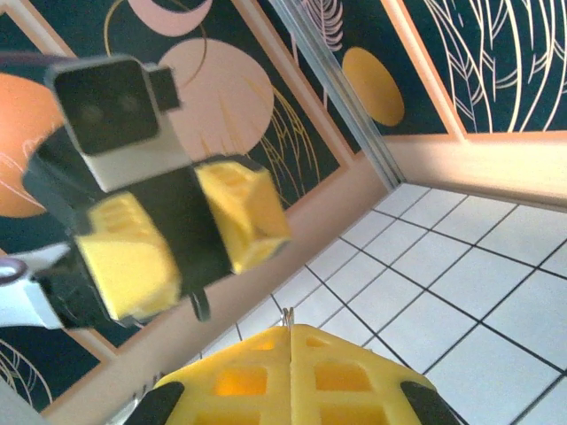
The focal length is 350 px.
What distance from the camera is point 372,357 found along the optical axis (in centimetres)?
7.2

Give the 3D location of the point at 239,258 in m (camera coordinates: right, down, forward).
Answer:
(-0.020, 0.019, 0.160)

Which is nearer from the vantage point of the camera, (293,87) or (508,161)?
(508,161)

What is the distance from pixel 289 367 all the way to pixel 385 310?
0.502m

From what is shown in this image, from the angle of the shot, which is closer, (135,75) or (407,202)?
(135,75)

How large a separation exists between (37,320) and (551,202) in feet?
2.118

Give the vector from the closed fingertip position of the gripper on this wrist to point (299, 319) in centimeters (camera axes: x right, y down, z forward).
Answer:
(2.7, 15.7, 55.6)

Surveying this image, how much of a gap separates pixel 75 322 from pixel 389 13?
0.575 meters

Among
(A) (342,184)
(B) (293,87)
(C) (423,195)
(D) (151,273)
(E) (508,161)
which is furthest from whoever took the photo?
(A) (342,184)

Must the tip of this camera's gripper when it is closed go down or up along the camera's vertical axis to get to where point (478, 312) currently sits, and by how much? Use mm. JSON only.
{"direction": "down", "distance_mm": 86}

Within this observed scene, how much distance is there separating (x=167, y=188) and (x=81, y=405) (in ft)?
2.702

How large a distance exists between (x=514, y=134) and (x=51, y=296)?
0.579 metres

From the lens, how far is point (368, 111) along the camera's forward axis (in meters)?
0.784

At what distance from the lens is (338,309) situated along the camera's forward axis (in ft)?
1.970

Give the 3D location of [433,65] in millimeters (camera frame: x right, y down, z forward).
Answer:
(229, -229, 529)

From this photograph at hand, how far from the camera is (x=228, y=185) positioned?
0.153m

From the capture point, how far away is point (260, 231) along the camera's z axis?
131 millimetres

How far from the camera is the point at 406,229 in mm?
663

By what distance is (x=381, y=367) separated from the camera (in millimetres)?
68

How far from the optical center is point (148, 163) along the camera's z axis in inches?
7.39

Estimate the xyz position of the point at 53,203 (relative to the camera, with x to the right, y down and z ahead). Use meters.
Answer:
(-0.166, -0.009, 0.250)

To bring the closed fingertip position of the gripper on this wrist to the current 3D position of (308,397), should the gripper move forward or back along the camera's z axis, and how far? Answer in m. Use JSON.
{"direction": "back", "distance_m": 0.034}

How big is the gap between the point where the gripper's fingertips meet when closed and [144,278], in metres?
0.057

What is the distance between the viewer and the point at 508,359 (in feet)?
1.208

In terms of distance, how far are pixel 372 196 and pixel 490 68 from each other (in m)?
0.444

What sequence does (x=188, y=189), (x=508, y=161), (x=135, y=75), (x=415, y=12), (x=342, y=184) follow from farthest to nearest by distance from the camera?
1. (x=342, y=184)
2. (x=508, y=161)
3. (x=415, y=12)
4. (x=188, y=189)
5. (x=135, y=75)

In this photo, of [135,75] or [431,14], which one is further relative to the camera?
[431,14]
